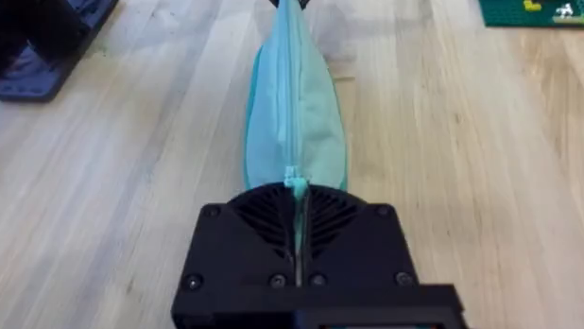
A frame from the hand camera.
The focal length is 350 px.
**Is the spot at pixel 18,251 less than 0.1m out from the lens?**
No

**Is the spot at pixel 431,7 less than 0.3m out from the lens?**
No

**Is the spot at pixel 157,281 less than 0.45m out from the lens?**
Yes

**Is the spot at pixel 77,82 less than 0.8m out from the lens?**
Yes

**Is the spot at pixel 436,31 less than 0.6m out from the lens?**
Yes

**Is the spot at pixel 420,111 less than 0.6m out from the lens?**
Yes

